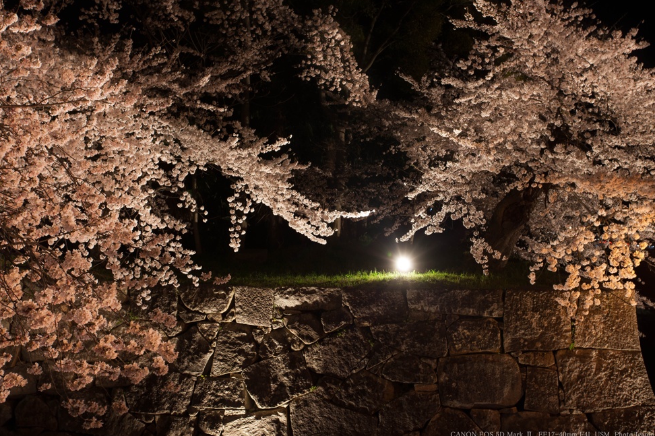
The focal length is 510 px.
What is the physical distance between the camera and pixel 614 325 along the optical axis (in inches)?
198

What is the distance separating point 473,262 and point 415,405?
2231 millimetres

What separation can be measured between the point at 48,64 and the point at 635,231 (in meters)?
6.14

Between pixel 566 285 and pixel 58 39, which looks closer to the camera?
pixel 566 285

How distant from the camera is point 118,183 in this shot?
5154 mm

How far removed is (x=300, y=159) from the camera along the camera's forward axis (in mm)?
8186

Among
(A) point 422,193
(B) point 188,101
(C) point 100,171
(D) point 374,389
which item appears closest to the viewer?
(C) point 100,171

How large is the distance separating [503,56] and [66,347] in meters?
6.73

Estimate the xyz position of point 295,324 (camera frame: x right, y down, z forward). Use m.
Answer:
(-0.33, 1.11, 5.29)

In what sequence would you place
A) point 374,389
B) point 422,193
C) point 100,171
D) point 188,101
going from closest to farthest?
point 100,171, point 374,389, point 188,101, point 422,193

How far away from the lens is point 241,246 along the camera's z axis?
8.21m

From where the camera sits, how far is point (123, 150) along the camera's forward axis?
205 inches

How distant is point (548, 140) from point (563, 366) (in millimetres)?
2391

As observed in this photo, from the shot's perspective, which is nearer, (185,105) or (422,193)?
(185,105)

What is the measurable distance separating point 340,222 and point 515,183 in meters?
3.34

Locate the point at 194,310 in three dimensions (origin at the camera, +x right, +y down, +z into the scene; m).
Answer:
(-1.43, 1.00, 5.44)

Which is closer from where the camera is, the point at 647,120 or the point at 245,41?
the point at 647,120

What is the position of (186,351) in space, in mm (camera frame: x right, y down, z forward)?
(-1488, 1406, 5335)

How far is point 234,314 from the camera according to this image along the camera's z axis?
542cm

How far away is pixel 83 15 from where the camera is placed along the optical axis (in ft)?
23.4

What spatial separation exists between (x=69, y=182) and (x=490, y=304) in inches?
164

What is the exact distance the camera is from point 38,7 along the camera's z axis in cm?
477

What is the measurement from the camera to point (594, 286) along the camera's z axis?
4.87m
